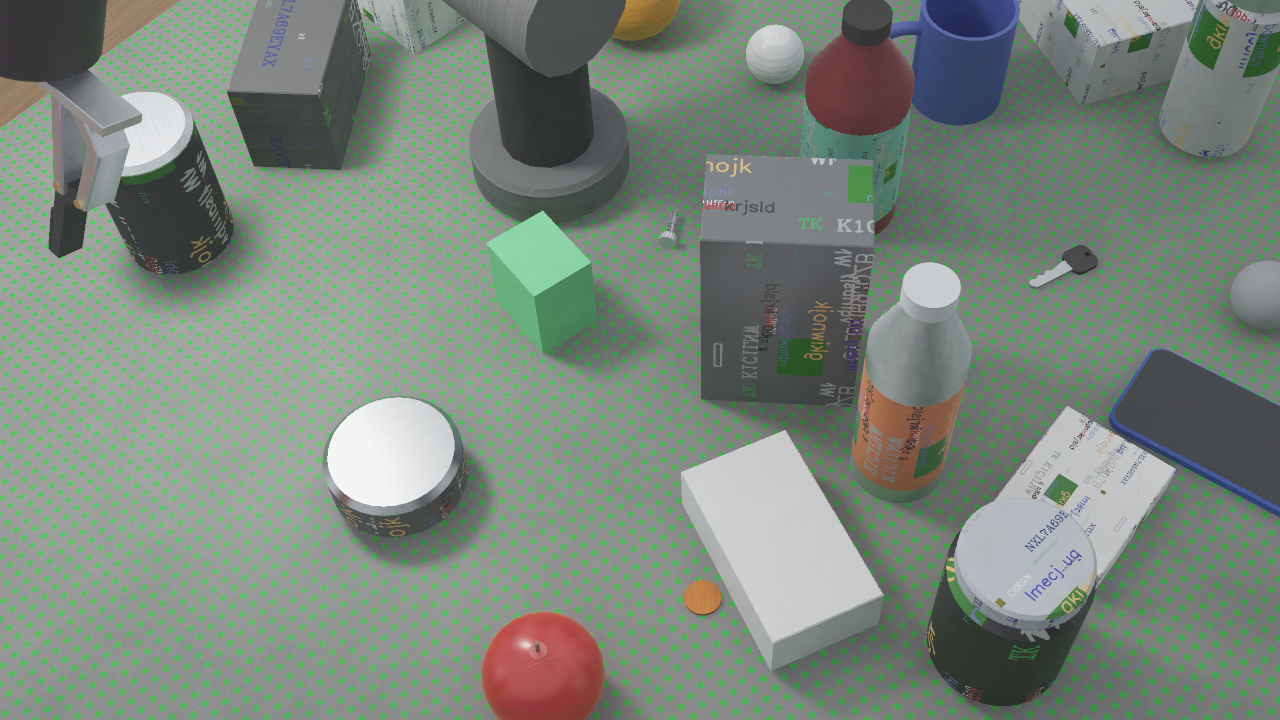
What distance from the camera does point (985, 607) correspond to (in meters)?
0.758

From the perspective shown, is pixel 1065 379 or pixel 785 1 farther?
pixel 785 1

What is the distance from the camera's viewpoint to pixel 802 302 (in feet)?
2.854

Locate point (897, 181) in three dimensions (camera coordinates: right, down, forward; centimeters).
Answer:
(17.3, -12.0, 101.0)

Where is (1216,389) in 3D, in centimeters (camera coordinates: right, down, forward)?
(36.2, 1.9, 94.4)

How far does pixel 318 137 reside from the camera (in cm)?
106.1

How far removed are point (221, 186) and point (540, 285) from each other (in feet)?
0.948

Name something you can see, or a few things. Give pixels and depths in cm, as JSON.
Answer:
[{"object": "mug", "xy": [960, 63], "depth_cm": 104.2}, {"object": "box", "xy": [1093, 482], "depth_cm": 89.0}]

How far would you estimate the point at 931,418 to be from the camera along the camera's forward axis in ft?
2.750

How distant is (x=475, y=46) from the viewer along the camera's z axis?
115.7 centimetres

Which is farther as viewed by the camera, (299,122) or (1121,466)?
(299,122)

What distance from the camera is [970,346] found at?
82.4 cm

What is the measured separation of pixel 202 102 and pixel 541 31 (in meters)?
0.354

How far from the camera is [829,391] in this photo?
94.3 centimetres

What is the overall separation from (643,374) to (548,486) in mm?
101

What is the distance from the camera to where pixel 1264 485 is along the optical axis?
90.3 cm

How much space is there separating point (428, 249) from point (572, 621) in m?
0.329

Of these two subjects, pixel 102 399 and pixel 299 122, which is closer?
pixel 102 399
